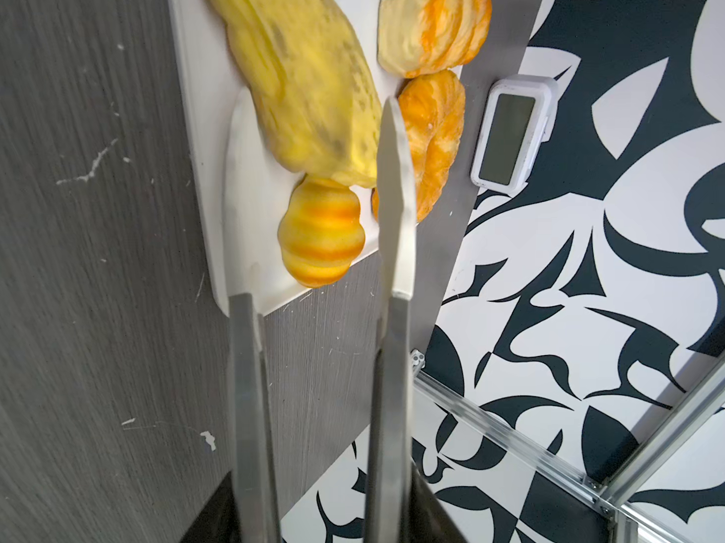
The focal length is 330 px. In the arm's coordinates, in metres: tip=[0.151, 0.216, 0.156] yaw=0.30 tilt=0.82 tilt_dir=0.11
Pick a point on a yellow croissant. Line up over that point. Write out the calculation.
Yellow croissant: at (307, 89)
Going straight down, the gripper lands at: (113, 278)
Error right in the image ~ 0.104 m
Error up in the image ~ 0.080 m
Image right, in the arm's axes = (cos(yaw), sin(yaw)) = (cos(0.30), sin(0.30)) = (0.955, 0.296)
Image up, in the arm's axes = (-sin(yaw), cos(yaw)) = (-0.296, 0.955)
Move = error right * image right + error up * image up = 0.104 * (0.955, 0.296) + 0.080 * (-0.296, 0.955) = (0.076, 0.107) m
New position = tip + move = (0.151, 0.216) + (0.076, 0.107) = (0.227, 0.323) m
Distance to move = sqrt(0.076**2 + 0.107**2) = 0.131 m
Lined up before the move (within 0.02 m)? 0.131 >= 0.02, so no
